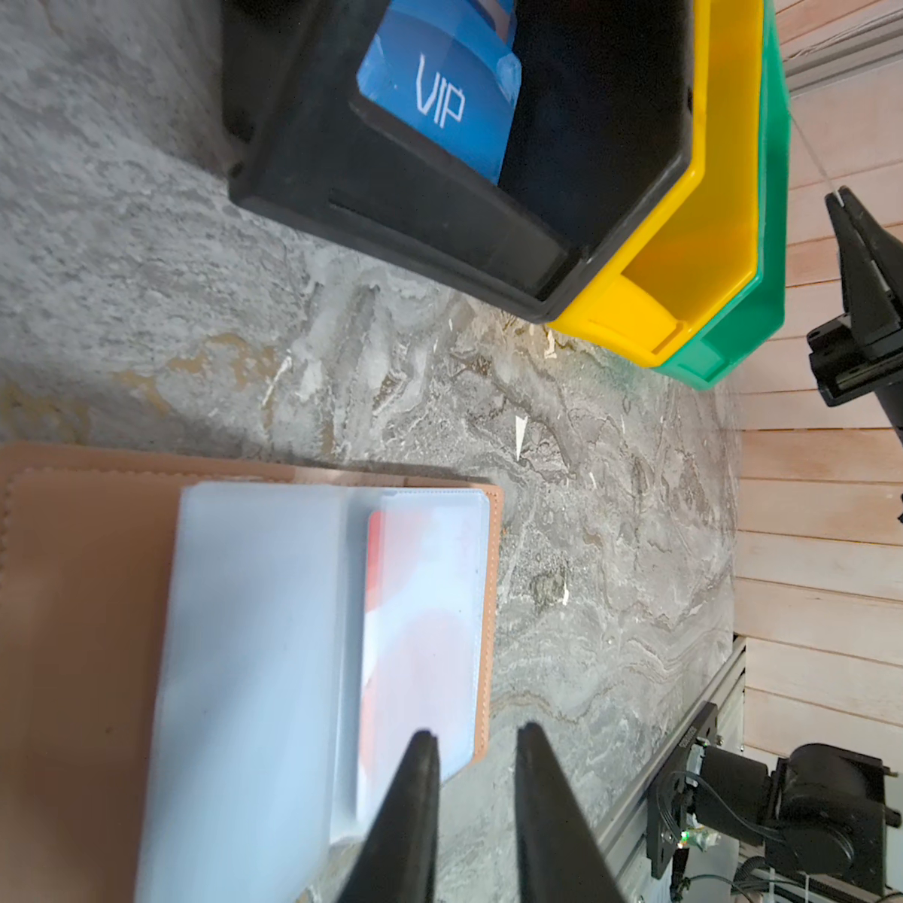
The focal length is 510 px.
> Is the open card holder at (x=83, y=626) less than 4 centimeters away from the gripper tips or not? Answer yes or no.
no
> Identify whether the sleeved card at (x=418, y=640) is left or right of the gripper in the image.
left
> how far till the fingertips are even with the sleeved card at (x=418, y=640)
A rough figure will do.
6 centimeters
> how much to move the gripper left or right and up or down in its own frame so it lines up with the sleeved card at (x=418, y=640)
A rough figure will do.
left 2 centimeters / down 4 centimeters
